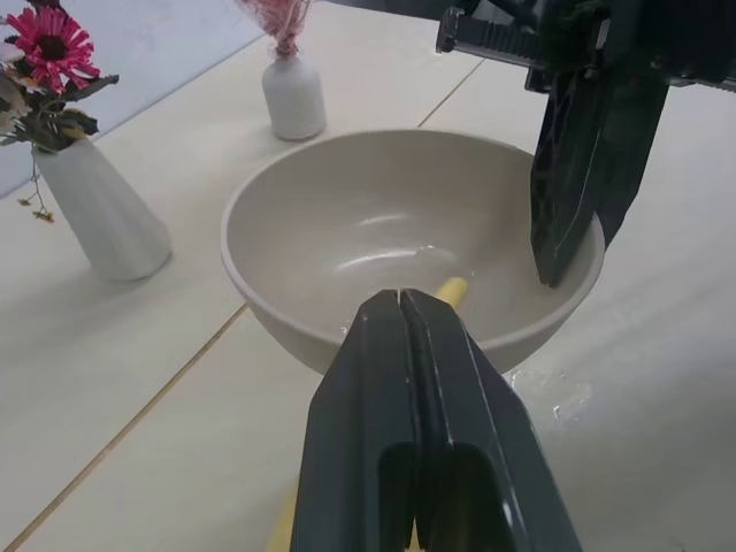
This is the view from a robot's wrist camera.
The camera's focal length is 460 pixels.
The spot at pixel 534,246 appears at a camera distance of 7 inches.
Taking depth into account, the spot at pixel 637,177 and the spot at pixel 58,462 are 15 inches apart.
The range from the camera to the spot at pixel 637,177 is 6 inches.
